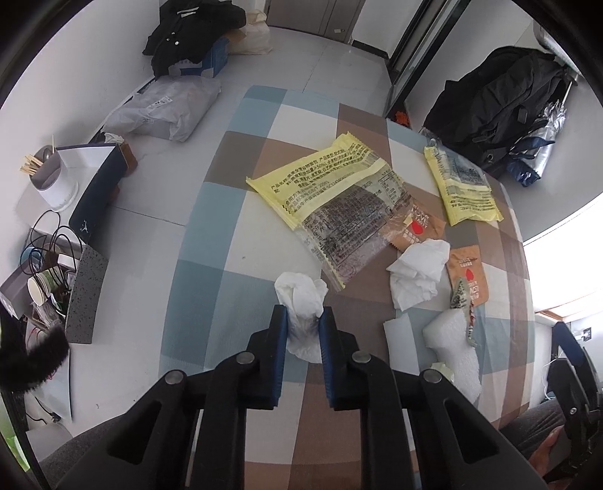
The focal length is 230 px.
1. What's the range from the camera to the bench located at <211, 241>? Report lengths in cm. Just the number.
14.9
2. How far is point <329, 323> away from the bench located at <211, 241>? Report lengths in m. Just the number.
0.096
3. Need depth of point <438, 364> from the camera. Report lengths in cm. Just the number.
14.0
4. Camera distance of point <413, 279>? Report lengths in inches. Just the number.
6.3
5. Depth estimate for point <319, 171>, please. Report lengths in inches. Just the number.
6.8
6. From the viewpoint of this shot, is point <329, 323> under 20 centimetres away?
yes
